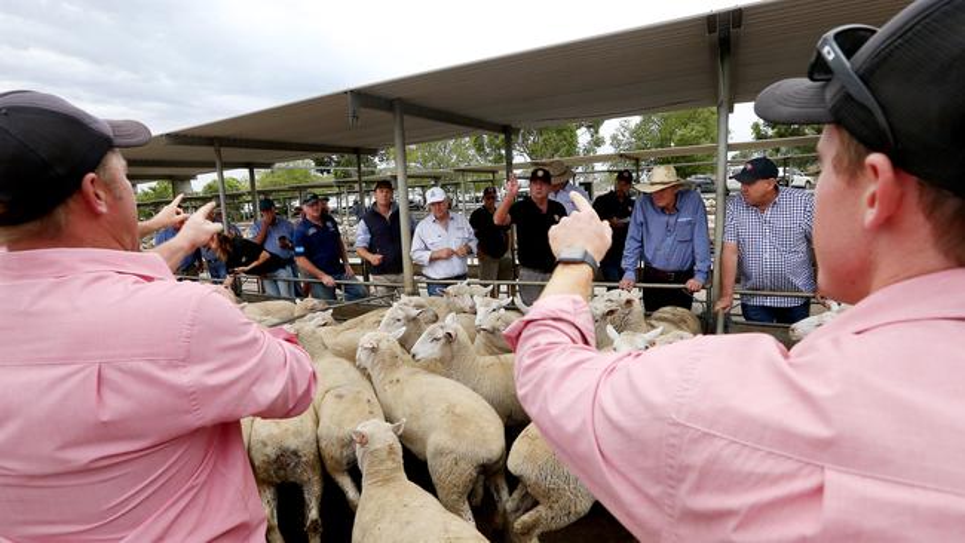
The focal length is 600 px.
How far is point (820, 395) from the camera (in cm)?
106.6
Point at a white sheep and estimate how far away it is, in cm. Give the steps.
Position in the image: (440, 423)
Opposite edges: (367, 334), (504, 506)
Size in pixels = √((504 − 367)² + (506 − 334)²) = 220 px
True size ≈ 104.8 cm
Depth = focal length × true size ÷ size in pixels = 600 × 104.8 ÷ 220 = 285.8 cm
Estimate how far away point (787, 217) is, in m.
3.352
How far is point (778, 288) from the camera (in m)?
3.476
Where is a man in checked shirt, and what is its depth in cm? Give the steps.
Position in the image: (768, 245)
Opposite edges: (765, 158), (771, 321)
Size in pixels = √((771 − 765)² + (321 − 158)²) = 163 px
True size ≈ 93.4 cm
Depth = focal length × true size ÷ size in pixels = 600 × 93.4 ÷ 163 = 343.8 cm
